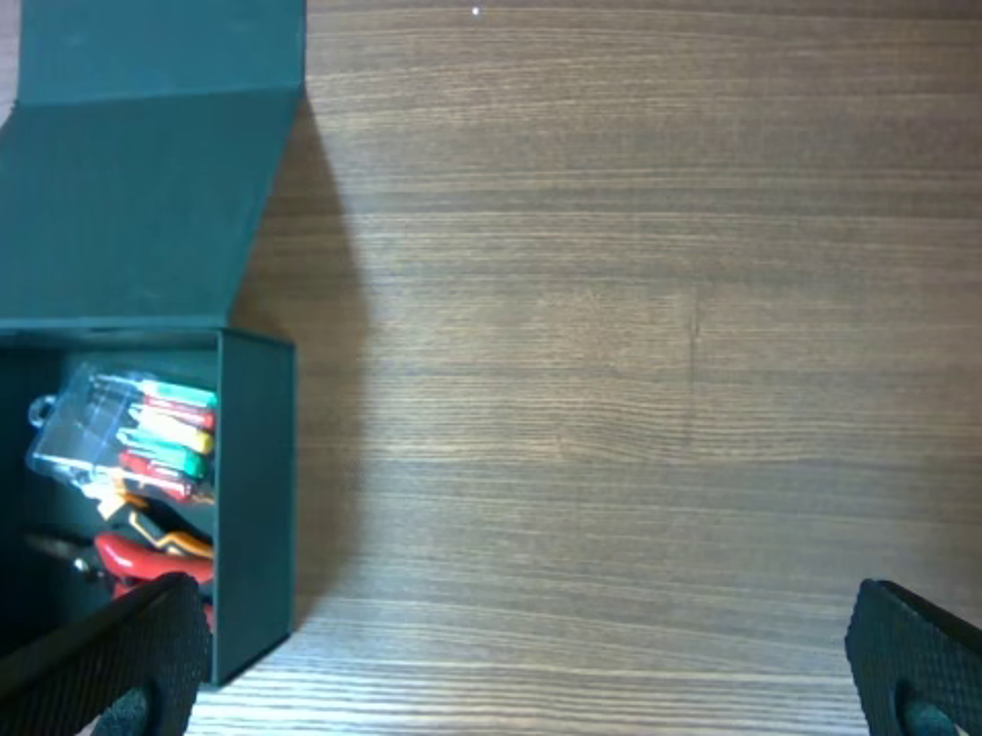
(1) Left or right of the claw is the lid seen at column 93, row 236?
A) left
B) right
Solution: A
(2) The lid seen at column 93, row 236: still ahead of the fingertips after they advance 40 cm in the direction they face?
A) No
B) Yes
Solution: A
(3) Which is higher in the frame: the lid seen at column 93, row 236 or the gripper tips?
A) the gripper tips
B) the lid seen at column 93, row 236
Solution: B
